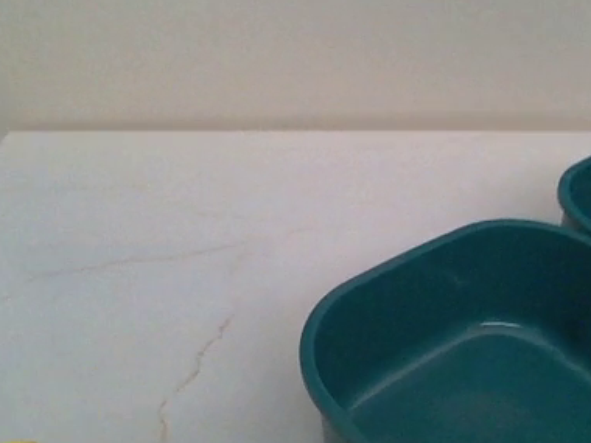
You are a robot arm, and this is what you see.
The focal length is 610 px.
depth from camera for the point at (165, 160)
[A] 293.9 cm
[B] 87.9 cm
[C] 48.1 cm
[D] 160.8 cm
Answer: [C] 48.1 cm
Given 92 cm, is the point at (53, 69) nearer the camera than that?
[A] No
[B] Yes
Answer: [B] Yes
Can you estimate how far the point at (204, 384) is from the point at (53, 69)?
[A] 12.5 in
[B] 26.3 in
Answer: [A] 12.5 in
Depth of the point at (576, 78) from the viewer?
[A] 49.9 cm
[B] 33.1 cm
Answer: [A] 49.9 cm
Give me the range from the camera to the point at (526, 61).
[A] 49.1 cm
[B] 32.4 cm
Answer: [A] 49.1 cm
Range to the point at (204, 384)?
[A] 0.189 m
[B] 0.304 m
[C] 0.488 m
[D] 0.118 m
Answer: [B] 0.304 m
